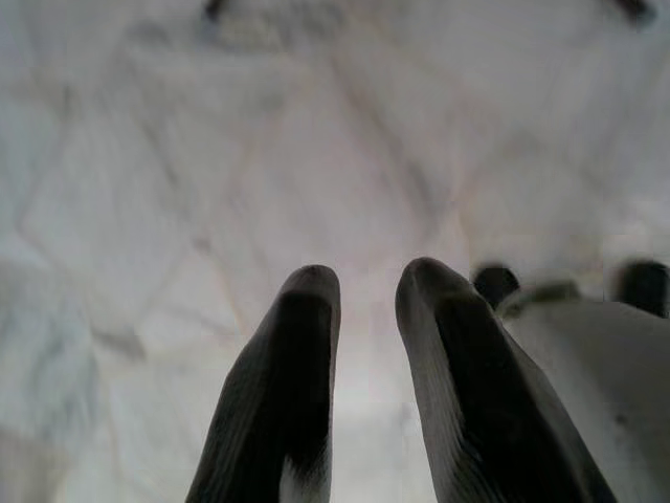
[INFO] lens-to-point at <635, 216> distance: 0.584m.
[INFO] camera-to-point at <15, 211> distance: 0.853m.
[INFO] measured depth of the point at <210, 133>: 0.749m.
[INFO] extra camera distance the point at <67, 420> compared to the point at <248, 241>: 0.132m.
